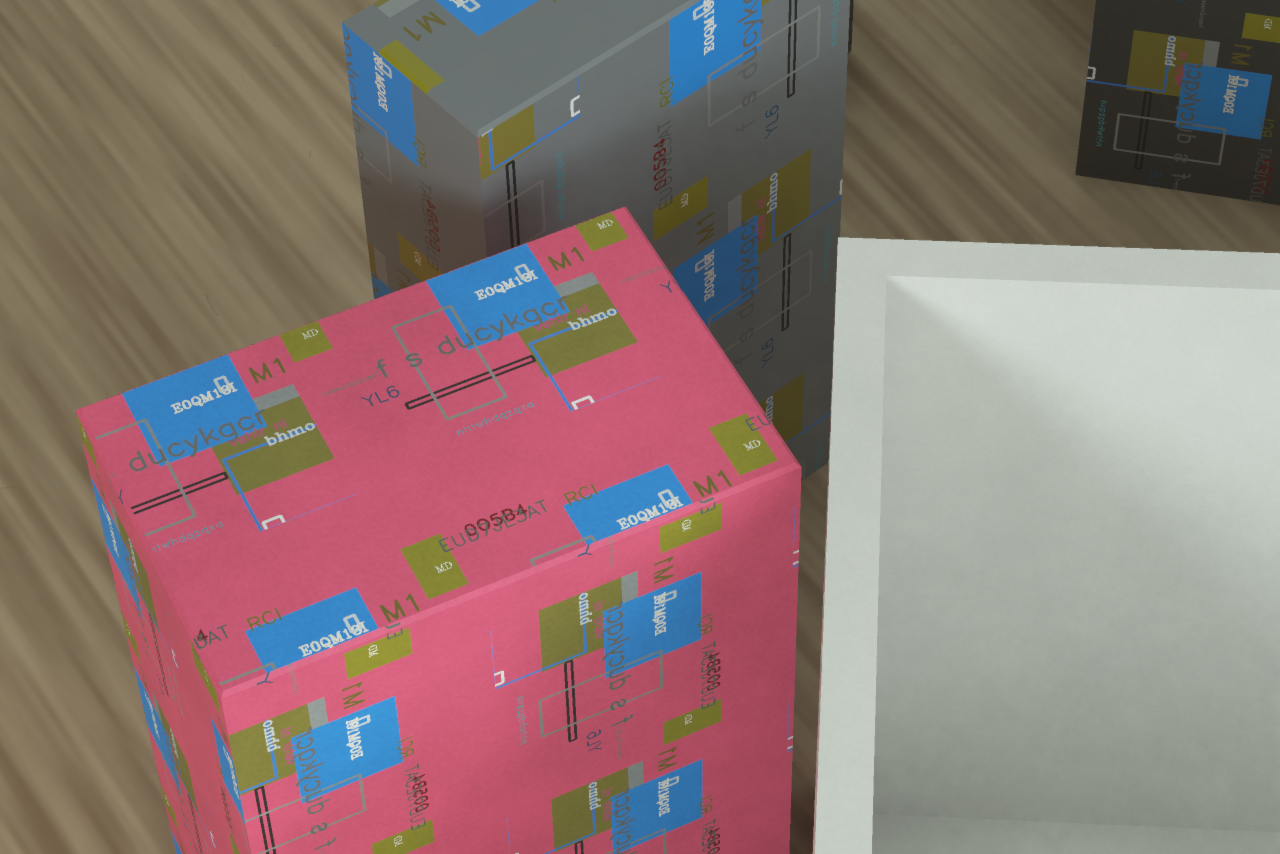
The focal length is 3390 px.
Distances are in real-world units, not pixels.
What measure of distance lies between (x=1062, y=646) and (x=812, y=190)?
10.8 centimetres

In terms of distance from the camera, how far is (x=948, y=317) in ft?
1.918

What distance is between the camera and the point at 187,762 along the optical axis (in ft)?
1.987

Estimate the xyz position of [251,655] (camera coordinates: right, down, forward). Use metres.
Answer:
(-0.062, 0.036, 0.538)

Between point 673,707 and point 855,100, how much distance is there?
28.3 centimetres

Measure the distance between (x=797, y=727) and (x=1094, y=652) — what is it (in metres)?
0.088

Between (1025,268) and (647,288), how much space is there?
65mm

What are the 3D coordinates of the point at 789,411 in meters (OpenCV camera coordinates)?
(0.033, -0.003, 0.742)

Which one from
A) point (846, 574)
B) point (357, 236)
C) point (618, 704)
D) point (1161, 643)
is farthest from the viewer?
point (357, 236)

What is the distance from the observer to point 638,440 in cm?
56.5

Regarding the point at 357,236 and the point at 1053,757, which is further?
the point at 357,236

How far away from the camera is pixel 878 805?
27.69 inches

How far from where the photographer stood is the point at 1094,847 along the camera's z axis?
0.700 metres

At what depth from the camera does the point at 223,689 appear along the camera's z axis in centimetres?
53.4

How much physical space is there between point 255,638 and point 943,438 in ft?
0.456

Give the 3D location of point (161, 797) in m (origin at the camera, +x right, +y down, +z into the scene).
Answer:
(-0.101, 0.078, 0.715)

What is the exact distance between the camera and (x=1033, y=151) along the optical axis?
32.71 inches

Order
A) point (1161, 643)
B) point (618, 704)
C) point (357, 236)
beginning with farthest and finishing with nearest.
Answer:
point (357, 236)
point (1161, 643)
point (618, 704)

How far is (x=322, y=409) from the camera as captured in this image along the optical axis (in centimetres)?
57.0

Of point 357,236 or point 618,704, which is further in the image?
point 357,236

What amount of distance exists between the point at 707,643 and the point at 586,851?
5.5 centimetres

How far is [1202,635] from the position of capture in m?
0.650

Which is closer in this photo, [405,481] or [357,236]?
[405,481]
